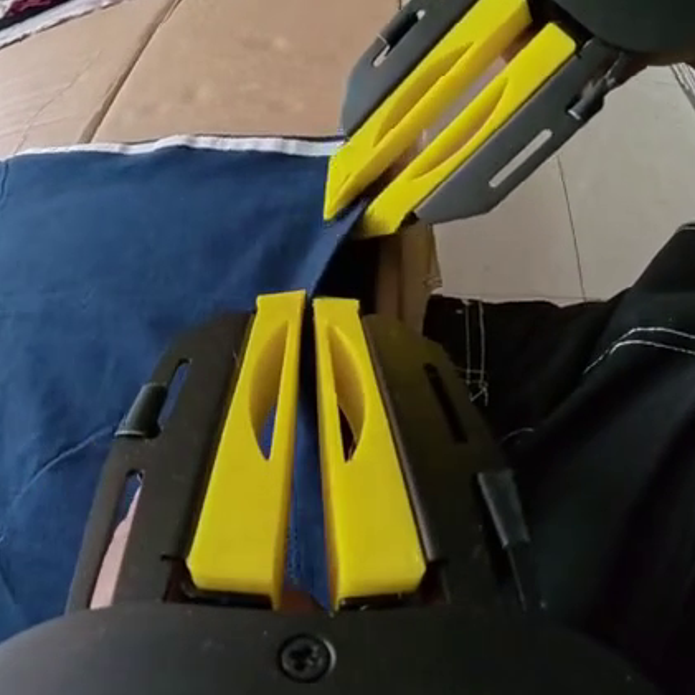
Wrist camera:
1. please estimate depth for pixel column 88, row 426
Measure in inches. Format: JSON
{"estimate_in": 11.1}
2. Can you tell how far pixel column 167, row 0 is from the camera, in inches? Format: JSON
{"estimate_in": 21.2}
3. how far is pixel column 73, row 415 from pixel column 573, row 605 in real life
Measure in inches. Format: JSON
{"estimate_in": 12.6}
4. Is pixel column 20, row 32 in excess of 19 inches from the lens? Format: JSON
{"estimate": true}
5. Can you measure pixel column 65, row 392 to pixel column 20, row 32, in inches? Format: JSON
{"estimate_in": 37.7}
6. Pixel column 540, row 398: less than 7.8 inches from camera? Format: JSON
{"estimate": false}
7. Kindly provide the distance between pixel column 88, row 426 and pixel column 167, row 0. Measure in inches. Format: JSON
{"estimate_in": 25.1}
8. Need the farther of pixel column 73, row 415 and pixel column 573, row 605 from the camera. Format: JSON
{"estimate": "pixel column 73, row 415"}
